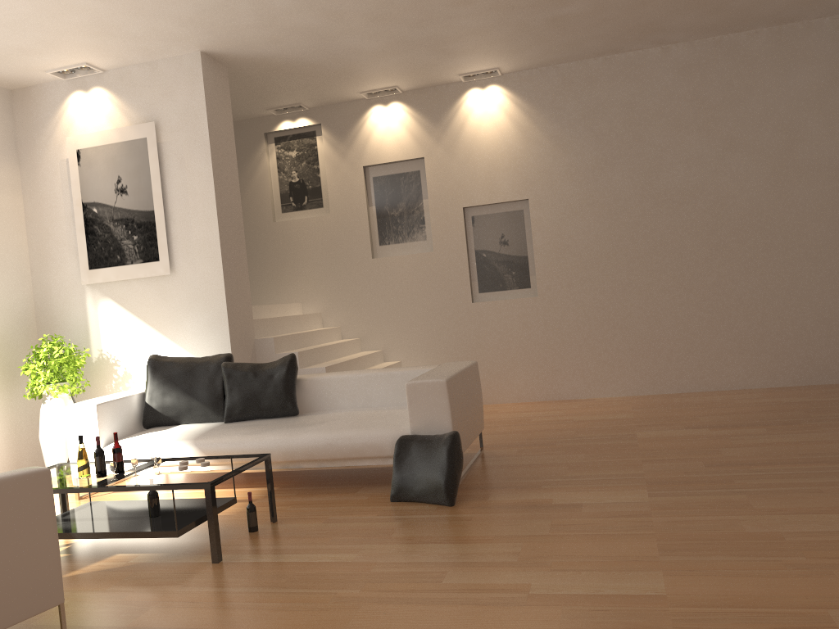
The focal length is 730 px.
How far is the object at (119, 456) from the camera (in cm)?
437.3
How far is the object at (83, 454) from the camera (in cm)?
431.9
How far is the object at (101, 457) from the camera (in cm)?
429.7
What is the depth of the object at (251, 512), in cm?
435.4
